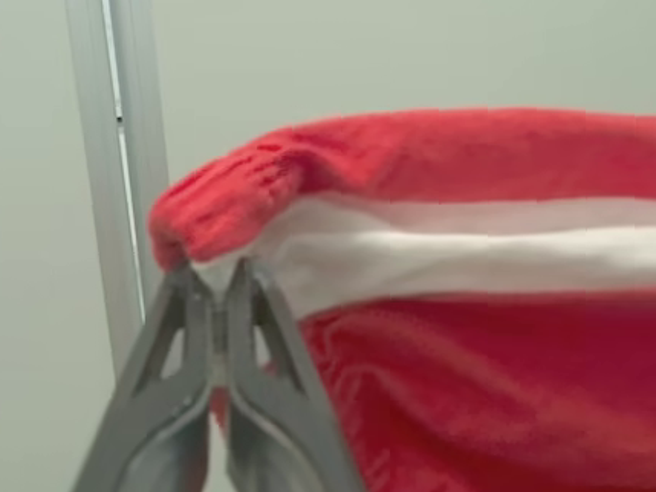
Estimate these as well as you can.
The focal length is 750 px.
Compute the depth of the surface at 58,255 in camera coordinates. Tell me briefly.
Close to 623mm.
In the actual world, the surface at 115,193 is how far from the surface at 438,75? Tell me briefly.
Somewhere around 356mm.
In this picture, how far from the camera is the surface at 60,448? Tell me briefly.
Depth: 636mm.
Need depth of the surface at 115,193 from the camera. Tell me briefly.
644mm, roughly.
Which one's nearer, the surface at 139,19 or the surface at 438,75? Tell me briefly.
That would be the surface at 139,19.
